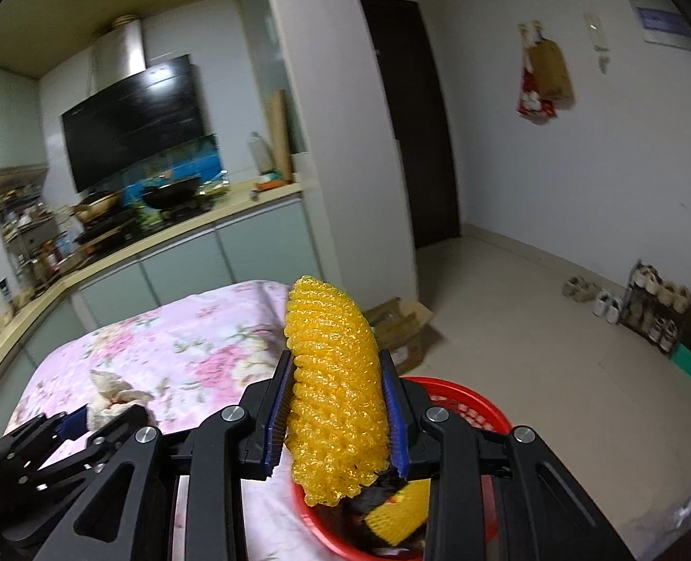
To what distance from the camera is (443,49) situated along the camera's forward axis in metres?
1.569

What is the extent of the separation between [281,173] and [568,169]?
1555mm

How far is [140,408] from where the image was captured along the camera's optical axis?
0.143 metres

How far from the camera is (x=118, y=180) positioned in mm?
1230

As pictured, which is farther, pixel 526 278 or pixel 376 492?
pixel 526 278

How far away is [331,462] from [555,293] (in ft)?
5.764

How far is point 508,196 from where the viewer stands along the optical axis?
175.5cm

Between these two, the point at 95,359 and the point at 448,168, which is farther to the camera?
the point at 448,168

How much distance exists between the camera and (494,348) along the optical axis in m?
1.150

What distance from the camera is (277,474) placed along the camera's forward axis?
207mm

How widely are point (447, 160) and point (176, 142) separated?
1.877m

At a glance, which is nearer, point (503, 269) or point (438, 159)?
point (503, 269)

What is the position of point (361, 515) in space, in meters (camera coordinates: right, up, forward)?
(0.019, -0.241, 0.230)

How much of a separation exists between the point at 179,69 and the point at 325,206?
1193 mm

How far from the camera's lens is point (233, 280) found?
1.183 m

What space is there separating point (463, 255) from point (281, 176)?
4.592 ft

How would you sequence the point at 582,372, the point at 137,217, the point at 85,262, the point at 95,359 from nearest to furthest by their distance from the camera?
the point at 95,359, the point at 582,372, the point at 85,262, the point at 137,217

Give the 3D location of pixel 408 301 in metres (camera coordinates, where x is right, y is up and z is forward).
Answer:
(0.269, -0.087, 1.229)

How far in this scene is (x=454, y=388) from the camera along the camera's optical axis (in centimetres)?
27.5

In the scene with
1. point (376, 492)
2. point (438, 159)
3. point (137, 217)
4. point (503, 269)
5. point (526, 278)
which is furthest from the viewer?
point (438, 159)

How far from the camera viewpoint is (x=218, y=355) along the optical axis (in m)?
0.366

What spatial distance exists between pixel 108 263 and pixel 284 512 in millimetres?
1238

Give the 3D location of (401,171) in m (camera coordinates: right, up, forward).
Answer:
(0.205, 0.395, 1.003)
